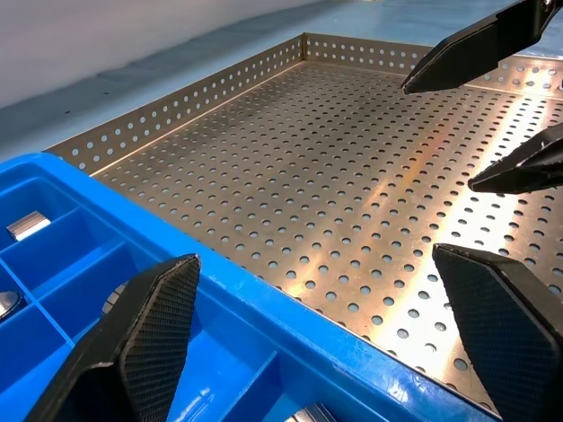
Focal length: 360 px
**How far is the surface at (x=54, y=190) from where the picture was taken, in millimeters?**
I'd say 248mm.

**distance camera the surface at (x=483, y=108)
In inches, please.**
That's 17.0in.

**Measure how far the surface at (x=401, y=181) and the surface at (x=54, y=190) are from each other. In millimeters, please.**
roughly 289mm

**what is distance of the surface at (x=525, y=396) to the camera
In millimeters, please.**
About 67mm.

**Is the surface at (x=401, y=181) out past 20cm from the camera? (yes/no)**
Yes

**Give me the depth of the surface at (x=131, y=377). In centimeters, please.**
6.3cm, roughly.

